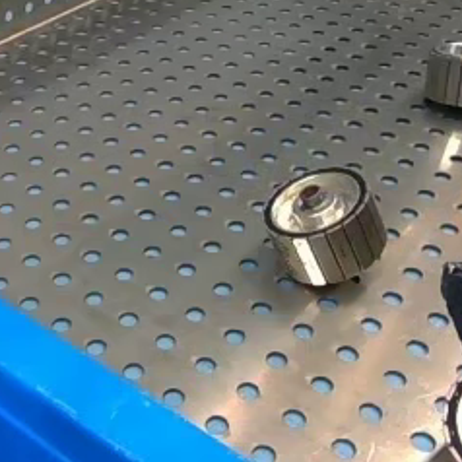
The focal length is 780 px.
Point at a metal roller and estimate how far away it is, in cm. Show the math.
Position in the image: (323, 220)
Endpoints: (301, 176), (351, 277)
Apparent size = √((351 − 301)² + (277 − 176)²) = 113 px
Actual size ≈ 4.0 cm
Depth = focal length × actual size ÷ apparent size = 780 × 4.0 ÷ 113 = 27.6 cm
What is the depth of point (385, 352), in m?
0.24
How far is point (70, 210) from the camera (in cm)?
30.7
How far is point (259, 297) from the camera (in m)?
0.26
